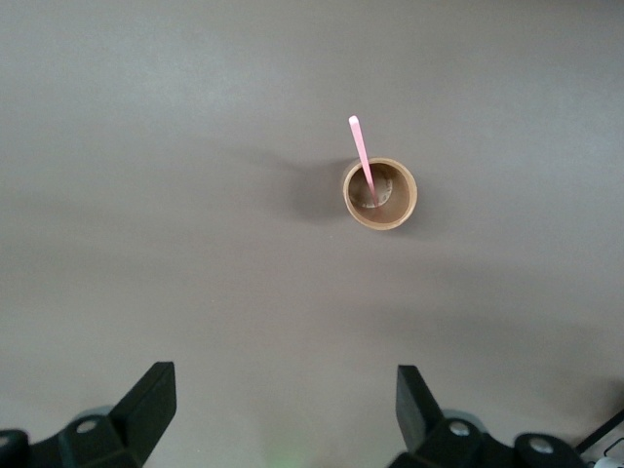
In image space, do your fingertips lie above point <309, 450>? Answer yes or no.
yes
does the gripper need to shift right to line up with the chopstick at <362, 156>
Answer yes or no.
yes
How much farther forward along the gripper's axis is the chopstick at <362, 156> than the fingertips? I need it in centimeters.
23.9 centimeters
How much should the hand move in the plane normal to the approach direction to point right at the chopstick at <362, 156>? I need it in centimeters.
right: 6.2 centimeters, then up: 11.4 centimeters
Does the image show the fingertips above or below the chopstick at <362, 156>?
below
